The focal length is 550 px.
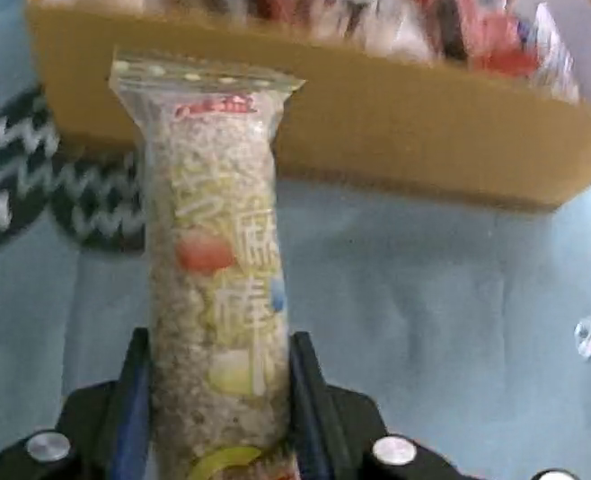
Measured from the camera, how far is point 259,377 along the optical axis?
0.386 ft

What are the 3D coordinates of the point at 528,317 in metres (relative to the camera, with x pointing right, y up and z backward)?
(0.154, -0.051, -0.340)

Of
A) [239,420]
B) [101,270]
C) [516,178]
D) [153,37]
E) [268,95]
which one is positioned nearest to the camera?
[239,420]

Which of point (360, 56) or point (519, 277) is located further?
point (519, 277)

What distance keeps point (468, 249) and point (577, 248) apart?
0.319 feet

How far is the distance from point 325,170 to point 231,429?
0.730ft

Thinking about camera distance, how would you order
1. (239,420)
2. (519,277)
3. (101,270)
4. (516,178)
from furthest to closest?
(519,277) → (516,178) → (101,270) → (239,420)

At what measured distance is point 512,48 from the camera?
0.875 feet

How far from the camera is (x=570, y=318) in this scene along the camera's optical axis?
347 millimetres

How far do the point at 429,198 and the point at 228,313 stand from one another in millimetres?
256

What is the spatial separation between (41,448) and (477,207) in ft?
1.08

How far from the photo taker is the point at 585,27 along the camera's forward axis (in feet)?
1.03

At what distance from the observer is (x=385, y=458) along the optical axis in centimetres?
8.1

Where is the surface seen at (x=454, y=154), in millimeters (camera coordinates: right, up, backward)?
(89, 46, -296)

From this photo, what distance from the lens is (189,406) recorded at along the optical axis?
114mm

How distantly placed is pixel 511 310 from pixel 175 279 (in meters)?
0.28

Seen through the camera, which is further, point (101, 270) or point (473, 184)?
point (473, 184)

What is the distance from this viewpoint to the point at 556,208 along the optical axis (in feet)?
1.23

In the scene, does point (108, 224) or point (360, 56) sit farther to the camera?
point (108, 224)

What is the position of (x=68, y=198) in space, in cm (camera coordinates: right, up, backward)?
(-13.0, 2.3, -29.9)

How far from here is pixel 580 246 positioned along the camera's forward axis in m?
0.37

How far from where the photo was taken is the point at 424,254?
33.8cm

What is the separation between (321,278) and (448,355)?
91 millimetres
